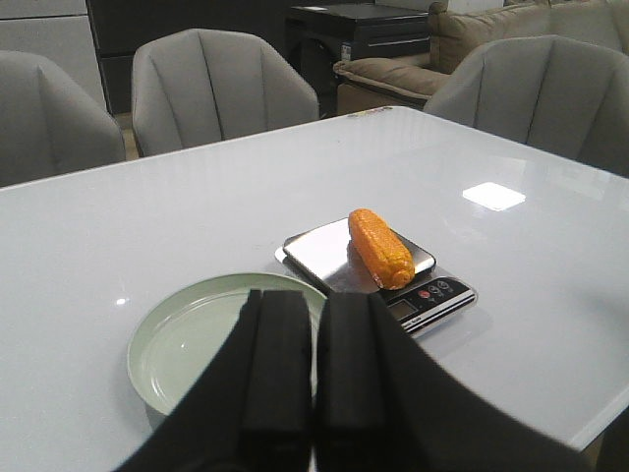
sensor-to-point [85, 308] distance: 526 millimetres
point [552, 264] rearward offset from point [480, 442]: 541 millimetres
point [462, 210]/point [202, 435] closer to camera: Point [202, 435]
